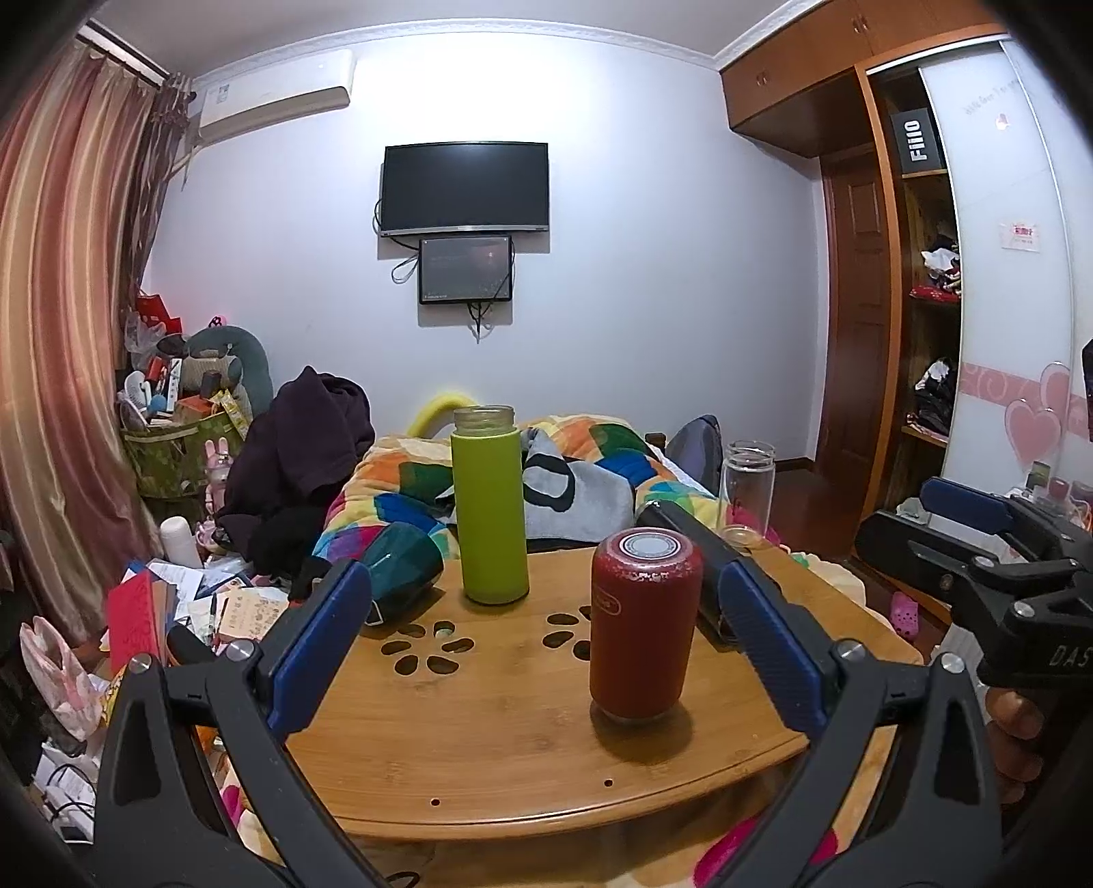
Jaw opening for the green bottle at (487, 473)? 60 mm
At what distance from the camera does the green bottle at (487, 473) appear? 353 mm
